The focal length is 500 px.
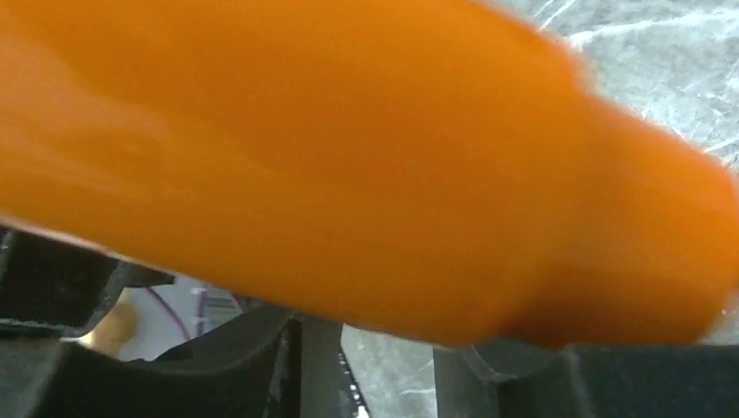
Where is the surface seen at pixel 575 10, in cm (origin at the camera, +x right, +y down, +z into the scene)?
(12.3, -11.9, 28.6)

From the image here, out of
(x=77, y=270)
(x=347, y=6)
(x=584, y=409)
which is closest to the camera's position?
(x=584, y=409)

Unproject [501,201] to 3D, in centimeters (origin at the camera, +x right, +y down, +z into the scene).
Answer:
(1.6, -0.1, 6.0)

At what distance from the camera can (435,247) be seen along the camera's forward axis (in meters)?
0.060

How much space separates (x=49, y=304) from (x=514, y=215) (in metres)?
0.116

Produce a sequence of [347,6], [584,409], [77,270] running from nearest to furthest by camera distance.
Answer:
[584,409] < [347,6] < [77,270]

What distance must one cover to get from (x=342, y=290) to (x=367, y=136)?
0.020 metres

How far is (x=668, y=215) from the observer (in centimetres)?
7.2

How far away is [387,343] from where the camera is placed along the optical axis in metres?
0.339

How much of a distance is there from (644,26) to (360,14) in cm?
25.6

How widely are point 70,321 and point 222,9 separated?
0.347 feet

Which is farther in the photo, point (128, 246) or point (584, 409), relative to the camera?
point (128, 246)

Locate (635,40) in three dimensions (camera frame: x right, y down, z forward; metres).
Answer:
(0.143, -0.090, 0.253)

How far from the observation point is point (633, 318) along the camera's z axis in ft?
0.245

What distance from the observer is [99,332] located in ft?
2.132

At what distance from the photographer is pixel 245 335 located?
0.086 meters

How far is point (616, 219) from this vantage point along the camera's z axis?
0.225ft

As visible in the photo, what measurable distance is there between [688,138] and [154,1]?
0.245 metres

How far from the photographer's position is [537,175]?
62mm

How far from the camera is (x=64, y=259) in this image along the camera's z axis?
123 mm

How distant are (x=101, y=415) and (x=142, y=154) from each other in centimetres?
2.7

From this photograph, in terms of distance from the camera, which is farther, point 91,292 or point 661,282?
point 91,292

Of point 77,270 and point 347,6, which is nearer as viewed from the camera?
point 347,6
